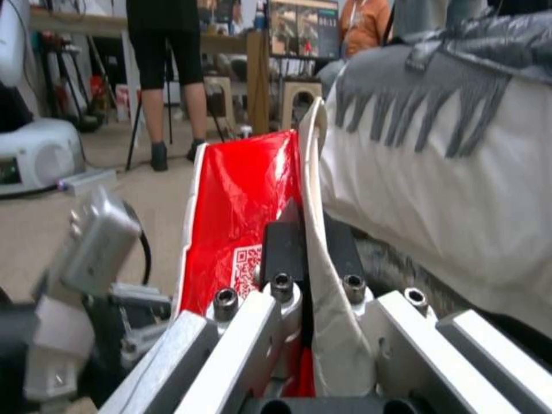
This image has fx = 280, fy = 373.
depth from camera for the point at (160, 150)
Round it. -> Maybe 1.7 meters.
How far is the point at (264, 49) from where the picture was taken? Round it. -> It's about 2.3 meters away.
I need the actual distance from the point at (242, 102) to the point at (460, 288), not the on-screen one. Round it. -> Straight line: 3.0 meters.
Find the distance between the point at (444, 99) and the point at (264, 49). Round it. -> Straight line: 2.1 meters.
